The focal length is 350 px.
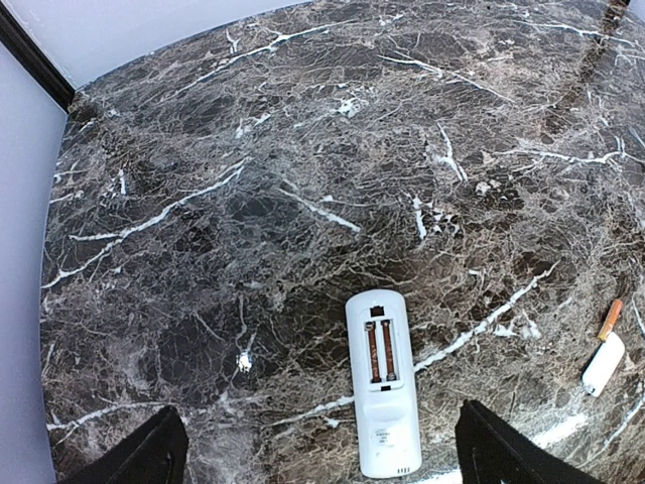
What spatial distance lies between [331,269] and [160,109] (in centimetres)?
23.0

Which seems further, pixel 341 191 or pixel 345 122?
pixel 345 122

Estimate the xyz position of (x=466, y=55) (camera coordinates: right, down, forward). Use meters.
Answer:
(0.174, -0.214, 0.329)

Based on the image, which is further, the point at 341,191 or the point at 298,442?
the point at 341,191

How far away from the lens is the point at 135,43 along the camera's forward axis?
342mm

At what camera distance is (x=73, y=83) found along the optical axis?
1.074 ft

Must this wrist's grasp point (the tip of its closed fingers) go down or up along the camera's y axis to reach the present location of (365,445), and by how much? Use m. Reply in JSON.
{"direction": "down", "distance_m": 0.082}

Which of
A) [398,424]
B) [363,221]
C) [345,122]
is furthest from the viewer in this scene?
[345,122]

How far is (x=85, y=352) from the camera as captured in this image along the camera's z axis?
0.749 feet

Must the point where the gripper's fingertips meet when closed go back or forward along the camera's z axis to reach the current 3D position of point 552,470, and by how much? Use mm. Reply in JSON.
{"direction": "back", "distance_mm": 42}

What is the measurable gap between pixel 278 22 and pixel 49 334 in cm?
40.0

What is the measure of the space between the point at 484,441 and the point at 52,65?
1.898ft

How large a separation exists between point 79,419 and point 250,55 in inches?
14.96

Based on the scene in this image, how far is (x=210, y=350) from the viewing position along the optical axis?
23.2 centimetres

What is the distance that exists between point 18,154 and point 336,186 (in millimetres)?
371

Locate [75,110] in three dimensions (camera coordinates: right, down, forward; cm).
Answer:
(-27.4, -15.2, 31.1)

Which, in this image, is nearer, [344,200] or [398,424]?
[398,424]

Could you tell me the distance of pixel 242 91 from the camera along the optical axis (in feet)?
1.009

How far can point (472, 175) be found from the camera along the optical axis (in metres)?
0.277

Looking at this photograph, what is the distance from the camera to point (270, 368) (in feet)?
0.748

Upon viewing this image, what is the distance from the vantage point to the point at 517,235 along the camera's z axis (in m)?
0.259

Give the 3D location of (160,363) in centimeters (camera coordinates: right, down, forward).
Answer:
(-11.3, 8.8, 22.8)

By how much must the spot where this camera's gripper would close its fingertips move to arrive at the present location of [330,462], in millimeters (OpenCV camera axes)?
(9, 97, 114)

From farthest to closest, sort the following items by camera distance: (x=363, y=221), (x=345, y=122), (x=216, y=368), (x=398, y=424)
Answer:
1. (x=345, y=122)
2. (x=363, y=221)
3. (x=216, y=368)
4. (x=398, y=424)

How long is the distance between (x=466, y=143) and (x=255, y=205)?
19.7cm

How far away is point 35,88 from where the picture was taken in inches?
13.00

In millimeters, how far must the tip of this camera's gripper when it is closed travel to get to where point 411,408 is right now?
145
